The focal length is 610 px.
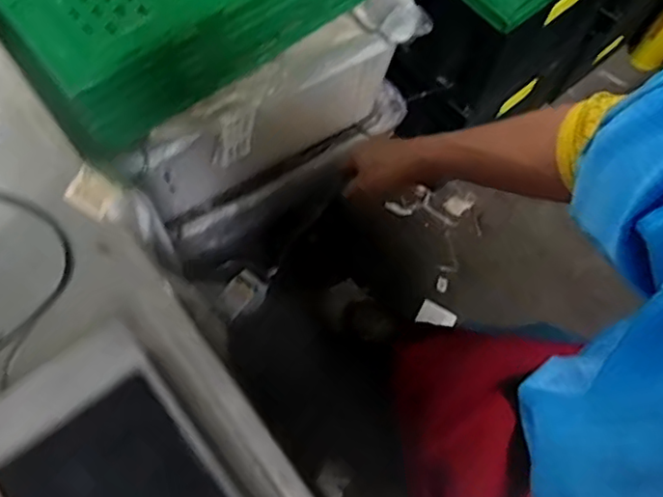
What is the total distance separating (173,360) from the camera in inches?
22.87

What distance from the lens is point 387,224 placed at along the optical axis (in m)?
1.403

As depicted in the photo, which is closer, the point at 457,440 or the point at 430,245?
the point at 457,440

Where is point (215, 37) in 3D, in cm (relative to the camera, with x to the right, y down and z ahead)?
(-16.0, -29.1, 81.9)

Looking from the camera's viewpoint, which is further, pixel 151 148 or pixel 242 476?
pixel 151 148

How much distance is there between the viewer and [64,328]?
0.615 m

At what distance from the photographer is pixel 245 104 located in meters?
0.893

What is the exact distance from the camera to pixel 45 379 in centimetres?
49.7

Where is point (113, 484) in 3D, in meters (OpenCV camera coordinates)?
(-0.163, 0.175, 0.456)

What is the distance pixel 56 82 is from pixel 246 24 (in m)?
0.269

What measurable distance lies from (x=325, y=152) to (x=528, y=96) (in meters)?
0.506

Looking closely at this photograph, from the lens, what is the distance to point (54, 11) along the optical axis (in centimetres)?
74.6

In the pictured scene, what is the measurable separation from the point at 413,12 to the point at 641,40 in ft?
3.144

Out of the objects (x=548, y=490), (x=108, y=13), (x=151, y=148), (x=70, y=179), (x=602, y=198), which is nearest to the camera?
(x=548, y=490)

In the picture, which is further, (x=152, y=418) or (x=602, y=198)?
(x=152, y=418)

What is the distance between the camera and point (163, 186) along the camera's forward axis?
1.006 meters

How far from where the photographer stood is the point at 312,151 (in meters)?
1.296

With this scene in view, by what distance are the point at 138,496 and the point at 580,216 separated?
14.47 inches

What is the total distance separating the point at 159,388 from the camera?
49.6 centimetres

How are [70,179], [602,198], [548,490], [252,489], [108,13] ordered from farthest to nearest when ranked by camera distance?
[108,13] > [70,179] > [252,489] > [602,198] > [548,490]

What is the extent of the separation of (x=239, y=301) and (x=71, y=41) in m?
0.692

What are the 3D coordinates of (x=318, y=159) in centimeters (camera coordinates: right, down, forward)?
(-2.8, -19.0, 128.4)

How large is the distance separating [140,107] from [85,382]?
45.5 centimetres
